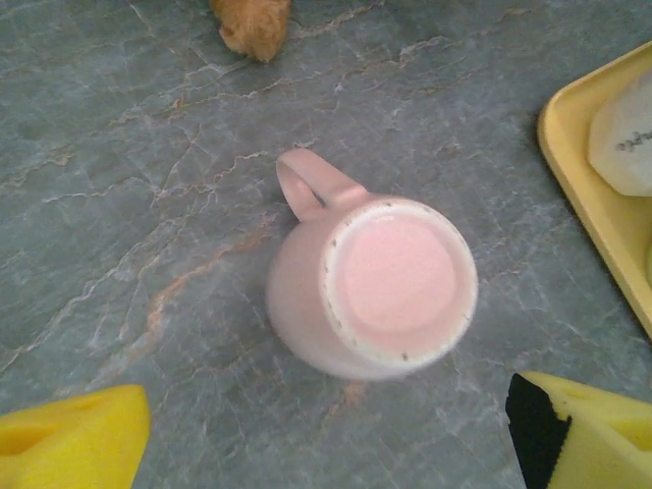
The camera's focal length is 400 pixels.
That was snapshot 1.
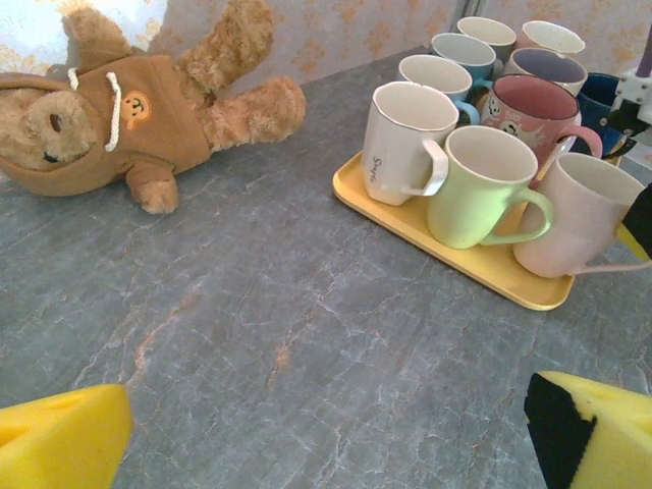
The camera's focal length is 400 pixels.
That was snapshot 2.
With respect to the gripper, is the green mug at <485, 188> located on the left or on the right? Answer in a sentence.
From the hand's current position, the green mug at <485, 188> is to the right.
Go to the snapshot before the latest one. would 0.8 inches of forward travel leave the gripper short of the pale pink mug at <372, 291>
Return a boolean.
True
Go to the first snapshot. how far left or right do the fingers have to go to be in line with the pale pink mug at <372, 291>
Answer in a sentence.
The off-center distance of the pale pink mug at <372, 291> from the gripper centerline is 0.6 inches to the right.
